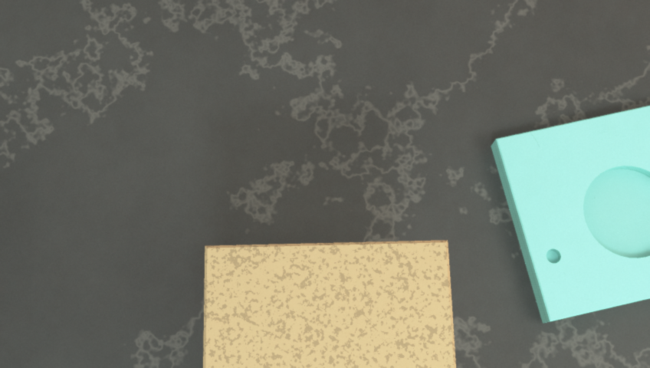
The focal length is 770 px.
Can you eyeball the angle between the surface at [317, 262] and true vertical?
90 degrees
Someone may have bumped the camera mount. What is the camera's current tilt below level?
75 degrees
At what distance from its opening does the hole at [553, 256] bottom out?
0.4 cm
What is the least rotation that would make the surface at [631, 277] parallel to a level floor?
0 degrees
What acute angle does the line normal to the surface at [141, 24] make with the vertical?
0 degrees
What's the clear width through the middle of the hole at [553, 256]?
0.7 cm
